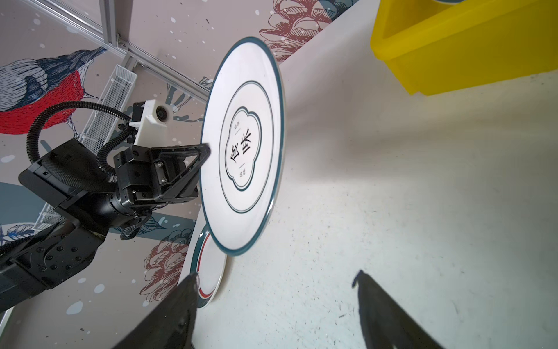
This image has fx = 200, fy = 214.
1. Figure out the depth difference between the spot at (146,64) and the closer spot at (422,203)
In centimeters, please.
48.3 centimetres
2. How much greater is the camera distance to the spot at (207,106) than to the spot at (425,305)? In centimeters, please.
9.0 centimetres
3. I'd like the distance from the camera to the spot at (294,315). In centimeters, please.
27.1 centimetres
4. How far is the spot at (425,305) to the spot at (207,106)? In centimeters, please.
30.8 centimetres
